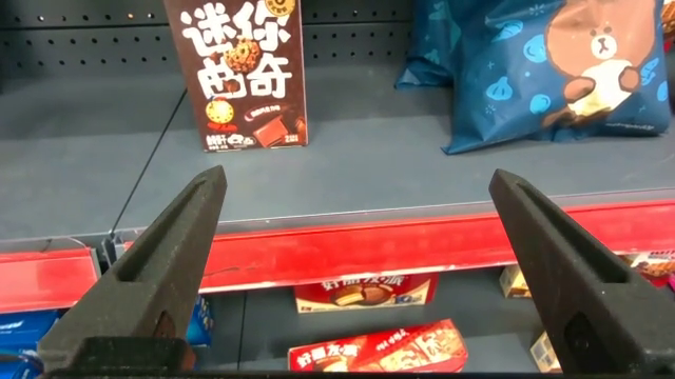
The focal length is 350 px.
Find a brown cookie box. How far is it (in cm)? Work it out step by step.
Location: (248, 73)
Opposite edges: (183, 76), (302, 69)
Size in pixels = sqrt((302 - 183)**2 + (76 - 69)**2) = 119 px
Real size ~ 9.4 cm
Distance = focal length * real size / size in pixels = 350 * 9.4 / 119 = 27.6 cm
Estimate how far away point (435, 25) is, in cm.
37.3
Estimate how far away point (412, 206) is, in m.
0.251
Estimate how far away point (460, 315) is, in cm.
65.0
